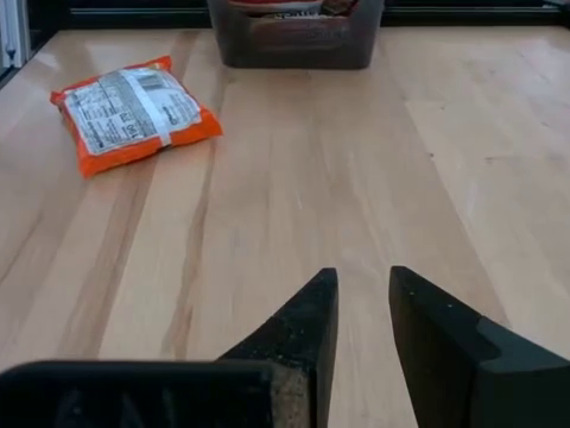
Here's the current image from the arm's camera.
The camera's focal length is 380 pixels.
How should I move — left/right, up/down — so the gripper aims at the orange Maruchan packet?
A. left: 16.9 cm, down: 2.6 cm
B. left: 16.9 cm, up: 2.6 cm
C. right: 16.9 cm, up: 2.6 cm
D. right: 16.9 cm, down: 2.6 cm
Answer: B
